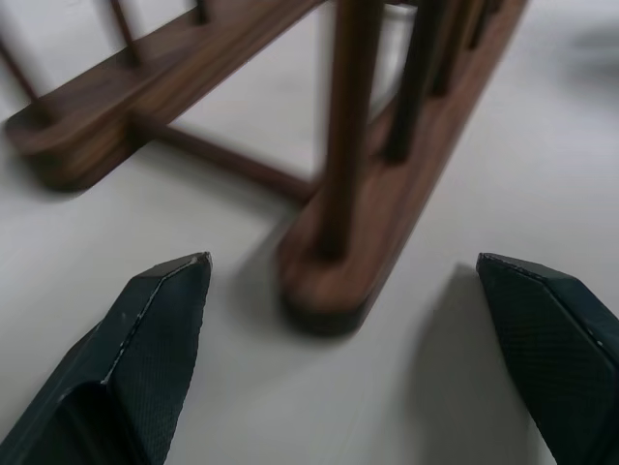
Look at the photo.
### Between the spot at (x=530, y=296) and the spot at (x=510, y=376), how far is it (mm)? Roughly is fine.
23

### What's the depth of the spot at (x=142, y=302) in this frame (mm)? Roughly is fine.
68

### How far away from the viewer does the spot at (x=234, y=393) sit (mm)? Roughly is fine.
83

